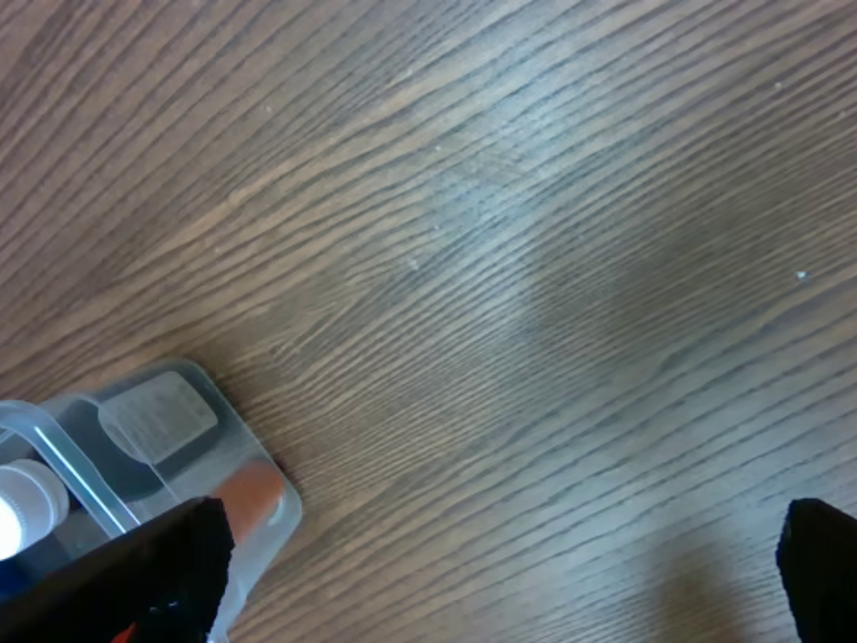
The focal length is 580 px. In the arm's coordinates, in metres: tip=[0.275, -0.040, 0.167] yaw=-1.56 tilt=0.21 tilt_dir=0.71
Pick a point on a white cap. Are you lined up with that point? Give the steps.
White cap: at (8, 508)
Spot straight below the gripper: (553, 294)
Error right in the picture ≈ -0.181 m
Error up in the picture ≈ -0.057 m
Picture right, in the arm's axes = (cos(yaw), sin(yaw)) = (cos(-1.56), sin(-1.56)) = (0.011, -1.000)
Picture up, in the arm's axes = (-sin(yaw), cos(yaw)) = (1.000, 0.011)
Move = error right * picture right + error up * picture up = -0.181 * (0.011, -1.000) + (-0.057) * (1.000, 0.011) = (-0.059, 0.180) m
Target = tip + move = (0.275, -0.040) + (-0.059, 0.180) = (0.216, 0.140) m
Length of the move = sqrt((-0.059)^2 + 0.180^2) = 0.189 m
Lined up (within 0.02 m)? 0.189 >= 0.02, so no
